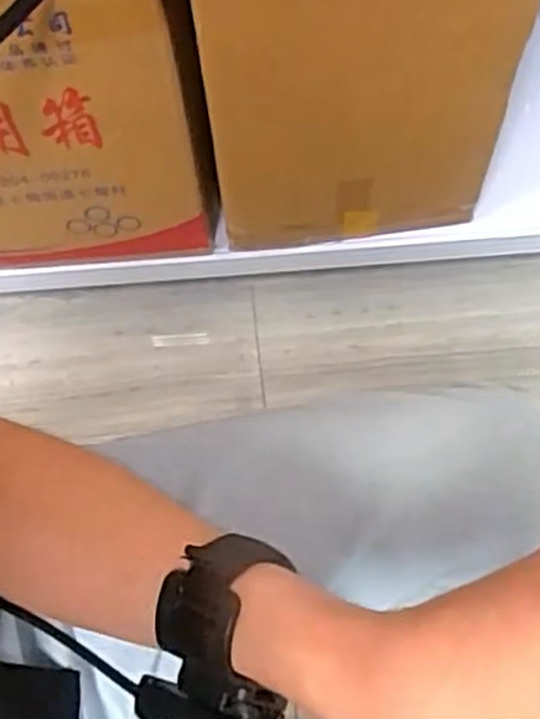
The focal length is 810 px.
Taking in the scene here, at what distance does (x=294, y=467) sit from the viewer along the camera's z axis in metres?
0.502

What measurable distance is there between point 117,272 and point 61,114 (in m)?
0.315

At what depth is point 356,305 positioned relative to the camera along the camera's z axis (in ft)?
3.893

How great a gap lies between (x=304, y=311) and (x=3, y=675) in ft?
2.681

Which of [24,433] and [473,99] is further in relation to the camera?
[473,99]

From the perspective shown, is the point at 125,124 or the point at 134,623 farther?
the point at 125,124

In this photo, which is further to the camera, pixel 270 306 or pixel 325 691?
pixel 270 306

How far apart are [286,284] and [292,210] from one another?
23.1 cm

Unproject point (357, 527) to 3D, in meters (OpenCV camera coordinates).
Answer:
(0.049, 0.096, 0.486)

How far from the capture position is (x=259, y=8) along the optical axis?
27.06 inches

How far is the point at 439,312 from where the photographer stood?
1.174 meters

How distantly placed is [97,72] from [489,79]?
378 mm

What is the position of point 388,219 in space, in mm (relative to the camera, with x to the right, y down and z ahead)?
(150, -185, 1060)

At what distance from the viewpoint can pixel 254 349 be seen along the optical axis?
1146 mm

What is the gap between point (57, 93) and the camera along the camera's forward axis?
0.772 meters

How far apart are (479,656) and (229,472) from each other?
265mm

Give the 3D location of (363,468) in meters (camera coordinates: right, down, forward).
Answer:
(0.054, 0.063, 0.500)

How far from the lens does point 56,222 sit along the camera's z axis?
969 millimetres

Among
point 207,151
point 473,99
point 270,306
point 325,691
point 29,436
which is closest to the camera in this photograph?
point 325,691

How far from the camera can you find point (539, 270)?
120.6 cm

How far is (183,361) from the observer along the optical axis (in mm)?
1163

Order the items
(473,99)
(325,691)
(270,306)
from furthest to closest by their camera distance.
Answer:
(270,306), (473,99), (325,691)

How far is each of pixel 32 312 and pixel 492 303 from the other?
67.6 centimetres
